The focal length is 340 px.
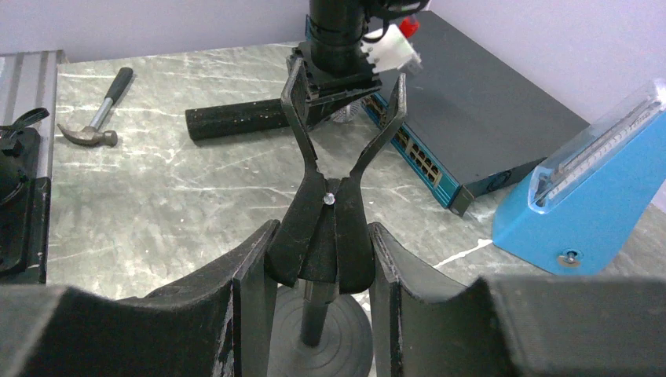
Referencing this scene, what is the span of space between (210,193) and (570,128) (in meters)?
0.503

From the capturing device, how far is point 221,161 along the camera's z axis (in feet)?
1.376

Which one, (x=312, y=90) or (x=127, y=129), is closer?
(x=312, y=90)

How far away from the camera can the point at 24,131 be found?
39.5cm

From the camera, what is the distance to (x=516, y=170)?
0.428 metres

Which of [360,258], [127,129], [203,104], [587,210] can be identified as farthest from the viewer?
[203,104]

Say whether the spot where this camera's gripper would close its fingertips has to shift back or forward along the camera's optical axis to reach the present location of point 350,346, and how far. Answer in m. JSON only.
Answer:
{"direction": "forward", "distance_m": 0.136}

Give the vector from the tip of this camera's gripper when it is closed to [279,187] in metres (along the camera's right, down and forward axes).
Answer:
(-0.065, -0.018, 0.255)

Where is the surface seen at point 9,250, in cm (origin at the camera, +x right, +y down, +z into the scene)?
(-29.2, 5.6, 30.0)

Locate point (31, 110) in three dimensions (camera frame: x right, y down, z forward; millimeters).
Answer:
(-383, -95, 419)

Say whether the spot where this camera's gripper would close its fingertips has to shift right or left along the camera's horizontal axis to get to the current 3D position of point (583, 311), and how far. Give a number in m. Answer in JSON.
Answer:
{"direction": "right", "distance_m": 0.029}

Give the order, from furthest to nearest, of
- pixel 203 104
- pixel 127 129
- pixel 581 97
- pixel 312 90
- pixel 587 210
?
pixel 581 97
pixel 203 104
pixel 127 129
pixel 312 90
pixel 587 210

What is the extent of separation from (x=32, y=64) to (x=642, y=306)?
0.694 metres

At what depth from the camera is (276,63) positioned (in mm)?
592

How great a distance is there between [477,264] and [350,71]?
0.845ft

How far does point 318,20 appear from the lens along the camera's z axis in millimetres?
342

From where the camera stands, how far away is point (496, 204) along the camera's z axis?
1.418 feet

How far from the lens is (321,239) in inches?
4.88

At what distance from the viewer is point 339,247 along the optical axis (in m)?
0.120

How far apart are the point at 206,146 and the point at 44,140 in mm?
186

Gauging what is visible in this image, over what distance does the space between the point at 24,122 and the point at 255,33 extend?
0.378 meters

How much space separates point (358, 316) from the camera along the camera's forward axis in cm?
30.6

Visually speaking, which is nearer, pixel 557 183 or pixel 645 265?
pixel 557 183

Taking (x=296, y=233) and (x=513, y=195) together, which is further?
(x=513, y=195)

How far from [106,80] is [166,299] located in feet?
1.842

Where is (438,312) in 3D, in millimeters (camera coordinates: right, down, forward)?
(13, 17, 45)

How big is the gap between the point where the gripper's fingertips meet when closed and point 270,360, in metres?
0.180
